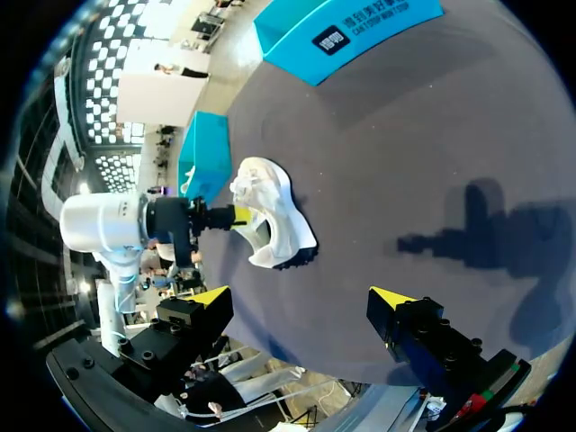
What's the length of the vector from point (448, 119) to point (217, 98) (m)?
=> roughly 4.290m
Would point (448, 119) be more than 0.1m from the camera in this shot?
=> yes
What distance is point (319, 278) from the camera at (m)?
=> Close to 0.365m.
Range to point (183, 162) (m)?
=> Maybe 0.828m.
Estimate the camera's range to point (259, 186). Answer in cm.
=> Estimated at 37.2cm.
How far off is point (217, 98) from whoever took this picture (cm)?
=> Roughly 309.9cm from the viewpoint.
